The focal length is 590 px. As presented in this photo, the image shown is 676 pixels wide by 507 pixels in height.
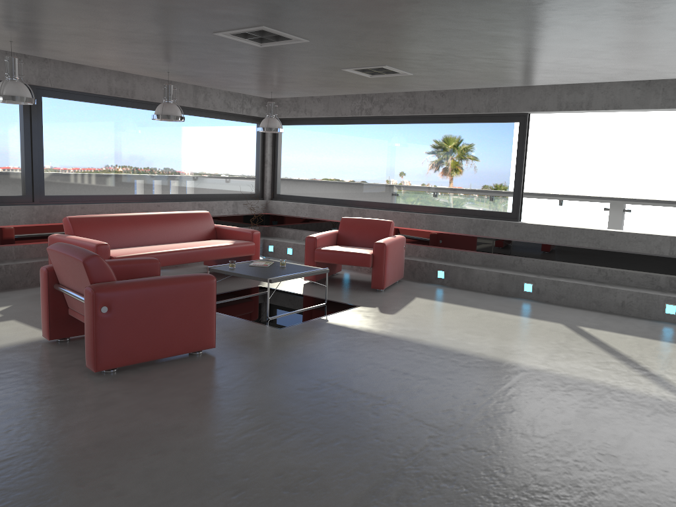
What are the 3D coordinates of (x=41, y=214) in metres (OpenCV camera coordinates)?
(-3.80, -0.50, 7.51)

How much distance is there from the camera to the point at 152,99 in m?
8.63

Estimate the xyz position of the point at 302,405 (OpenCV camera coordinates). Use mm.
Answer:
(-237, 1022, 3932)

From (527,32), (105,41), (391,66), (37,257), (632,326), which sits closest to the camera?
(527,32)

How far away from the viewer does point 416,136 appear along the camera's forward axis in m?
9.12

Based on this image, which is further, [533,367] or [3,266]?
[3,266]

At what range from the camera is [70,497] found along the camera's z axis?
275 cm

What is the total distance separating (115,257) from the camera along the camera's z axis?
6553 millimetres

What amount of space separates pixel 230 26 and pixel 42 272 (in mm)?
2563

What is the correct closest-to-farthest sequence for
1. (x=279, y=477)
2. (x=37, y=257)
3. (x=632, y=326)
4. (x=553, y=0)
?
1. (x=279, y=477)
2. (x=553, y=0)
3. (x=632, y=326)
4. (x=37, y=257)

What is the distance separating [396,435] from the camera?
3.55 meters

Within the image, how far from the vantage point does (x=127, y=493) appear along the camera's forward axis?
2803mm

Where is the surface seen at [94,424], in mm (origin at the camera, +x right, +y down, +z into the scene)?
(-1467, 1027, 3522)

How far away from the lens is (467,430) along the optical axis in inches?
144

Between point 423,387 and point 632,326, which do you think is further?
point 632,326

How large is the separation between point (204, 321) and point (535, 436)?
2680 mm

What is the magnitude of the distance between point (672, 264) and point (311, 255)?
4491mm

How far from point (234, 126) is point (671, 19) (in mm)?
7534

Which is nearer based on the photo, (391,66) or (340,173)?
(391,66)

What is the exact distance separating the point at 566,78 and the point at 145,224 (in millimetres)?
5440

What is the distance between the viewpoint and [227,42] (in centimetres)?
513

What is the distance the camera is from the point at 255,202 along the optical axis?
418 inches

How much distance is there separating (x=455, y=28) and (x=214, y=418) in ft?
10.5
